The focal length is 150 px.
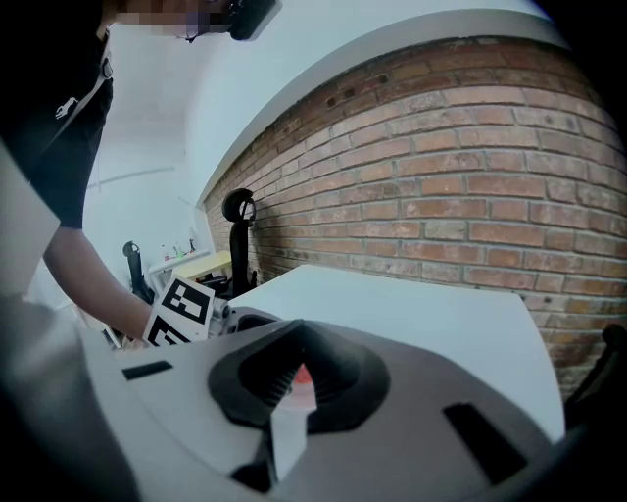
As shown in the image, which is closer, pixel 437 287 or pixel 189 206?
pixel 437 287

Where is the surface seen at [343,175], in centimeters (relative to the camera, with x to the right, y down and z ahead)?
(10.5, -24.7, 45.4)

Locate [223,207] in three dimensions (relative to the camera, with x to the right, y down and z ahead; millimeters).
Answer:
(-374, -181, 568)

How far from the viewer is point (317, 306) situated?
1.252ft

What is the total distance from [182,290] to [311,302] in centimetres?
31.7

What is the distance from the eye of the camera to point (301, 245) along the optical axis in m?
0.685

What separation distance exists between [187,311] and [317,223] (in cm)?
51.3

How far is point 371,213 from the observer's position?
0.433 meters

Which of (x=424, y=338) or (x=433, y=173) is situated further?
(x=433, y=173)

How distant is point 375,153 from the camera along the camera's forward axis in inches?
14.45

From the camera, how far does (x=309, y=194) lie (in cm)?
57.2

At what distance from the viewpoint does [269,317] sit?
243mm

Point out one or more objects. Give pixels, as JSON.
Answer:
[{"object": "apple", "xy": [300, 375]}]

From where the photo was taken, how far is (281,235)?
0.763 metres

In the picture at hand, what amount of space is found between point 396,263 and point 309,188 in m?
0.418

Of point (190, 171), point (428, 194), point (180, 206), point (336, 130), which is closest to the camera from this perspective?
point (428, 194)

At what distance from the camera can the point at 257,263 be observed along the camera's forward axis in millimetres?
1062

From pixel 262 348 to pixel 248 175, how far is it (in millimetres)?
994
